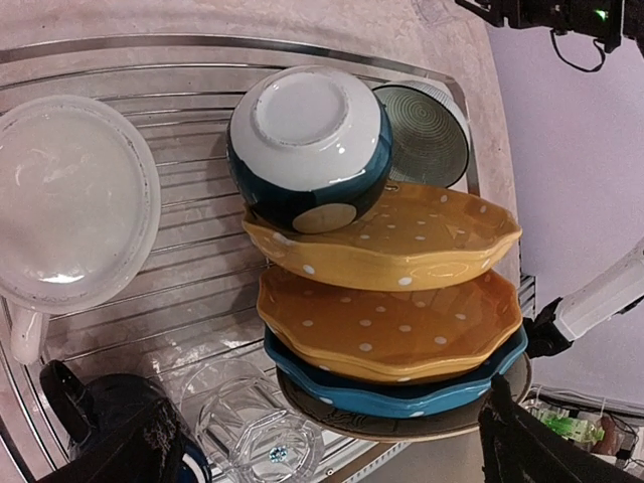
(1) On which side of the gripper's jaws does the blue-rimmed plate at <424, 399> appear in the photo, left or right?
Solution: Right.
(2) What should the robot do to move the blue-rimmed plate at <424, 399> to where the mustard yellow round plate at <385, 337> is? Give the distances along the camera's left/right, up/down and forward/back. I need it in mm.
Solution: 15 mm to the left, 26 mm up and 34 mm forward.
